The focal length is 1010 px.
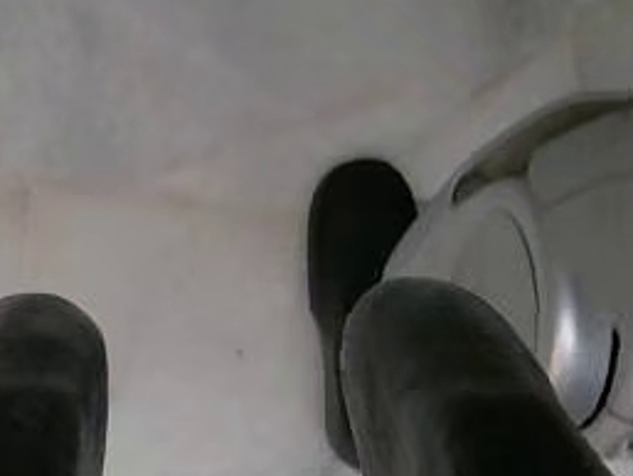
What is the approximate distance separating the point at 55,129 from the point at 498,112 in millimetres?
280

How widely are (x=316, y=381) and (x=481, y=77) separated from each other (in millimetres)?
217

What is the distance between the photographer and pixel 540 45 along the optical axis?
658 mm

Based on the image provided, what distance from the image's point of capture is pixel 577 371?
28.5 cm

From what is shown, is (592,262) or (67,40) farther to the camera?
(67,40)

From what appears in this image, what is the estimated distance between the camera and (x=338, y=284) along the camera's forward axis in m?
0.635

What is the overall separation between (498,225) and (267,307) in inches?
13.25

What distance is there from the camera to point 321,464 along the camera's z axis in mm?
649

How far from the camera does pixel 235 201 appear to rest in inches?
25.18

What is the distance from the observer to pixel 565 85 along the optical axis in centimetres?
66.1

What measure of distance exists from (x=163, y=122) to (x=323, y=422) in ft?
0.714

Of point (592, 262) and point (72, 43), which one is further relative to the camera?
point (72, 43)

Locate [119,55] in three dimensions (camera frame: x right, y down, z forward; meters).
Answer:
(-0.125, -0.116, 0.630)

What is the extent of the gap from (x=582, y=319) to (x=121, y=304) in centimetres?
40.7

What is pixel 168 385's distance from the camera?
638 mm

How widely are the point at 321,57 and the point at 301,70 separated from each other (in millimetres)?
14

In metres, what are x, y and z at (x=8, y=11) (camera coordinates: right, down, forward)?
(-0.196, -0.145, 0.622)

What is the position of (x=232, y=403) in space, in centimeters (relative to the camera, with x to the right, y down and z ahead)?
(-5.5, 10.5, 64.3)

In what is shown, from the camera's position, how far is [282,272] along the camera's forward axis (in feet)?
2.112

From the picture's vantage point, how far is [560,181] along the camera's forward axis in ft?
0.900
